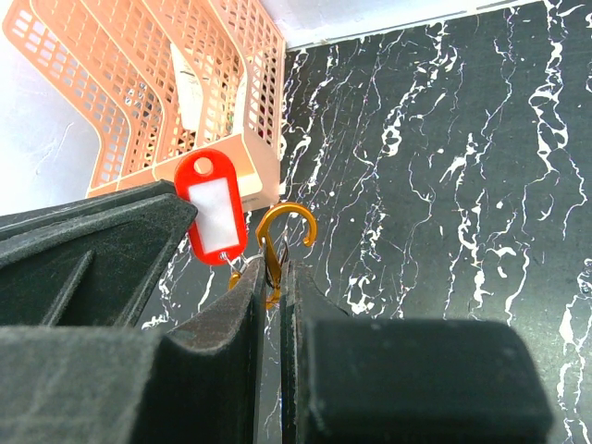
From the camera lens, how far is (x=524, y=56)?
1.305 ft

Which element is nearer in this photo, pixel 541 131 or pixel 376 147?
pixel 541 131

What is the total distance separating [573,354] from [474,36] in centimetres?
36.6

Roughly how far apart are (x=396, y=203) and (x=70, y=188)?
61.8cm

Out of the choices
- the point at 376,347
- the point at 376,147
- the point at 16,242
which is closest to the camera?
the point at 376,347

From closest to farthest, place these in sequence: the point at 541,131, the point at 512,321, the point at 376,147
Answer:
the point at 512,321
the point at 541,131
the point at 376,147

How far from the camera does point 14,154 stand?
0.62m

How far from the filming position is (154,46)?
57.2 centimetres

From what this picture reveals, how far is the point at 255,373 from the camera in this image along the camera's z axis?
0.349 feet

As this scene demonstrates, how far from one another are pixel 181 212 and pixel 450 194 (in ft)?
1.07

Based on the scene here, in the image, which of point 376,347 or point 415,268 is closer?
point 376,347

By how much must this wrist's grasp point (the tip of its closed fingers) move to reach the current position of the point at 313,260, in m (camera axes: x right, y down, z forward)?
(0.028, 0.025, 0.290)

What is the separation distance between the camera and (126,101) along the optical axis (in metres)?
0.61

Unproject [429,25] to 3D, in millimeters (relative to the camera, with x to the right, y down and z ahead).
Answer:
(177, -266, 479)

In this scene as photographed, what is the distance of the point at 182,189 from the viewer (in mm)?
128

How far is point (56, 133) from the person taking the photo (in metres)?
0.67

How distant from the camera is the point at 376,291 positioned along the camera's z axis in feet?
1.27

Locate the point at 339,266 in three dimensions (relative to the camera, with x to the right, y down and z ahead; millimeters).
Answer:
(49, 48, 419)

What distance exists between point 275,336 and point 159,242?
0.32 metres

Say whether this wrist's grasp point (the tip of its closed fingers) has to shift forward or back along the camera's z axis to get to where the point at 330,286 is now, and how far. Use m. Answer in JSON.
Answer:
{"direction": "forward", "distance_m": 0.267}

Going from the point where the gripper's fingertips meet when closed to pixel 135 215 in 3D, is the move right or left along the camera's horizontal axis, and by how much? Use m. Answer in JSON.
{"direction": "left", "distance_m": 0.046}

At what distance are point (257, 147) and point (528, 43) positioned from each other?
33.4 cm

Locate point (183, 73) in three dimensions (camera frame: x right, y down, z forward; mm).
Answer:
(-183, -246, 587)

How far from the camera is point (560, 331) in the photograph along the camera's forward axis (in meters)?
0.30

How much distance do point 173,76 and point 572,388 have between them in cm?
64.1

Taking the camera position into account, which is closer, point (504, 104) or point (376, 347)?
point (376, 347)

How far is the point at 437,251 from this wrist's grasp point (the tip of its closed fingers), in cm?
26.7
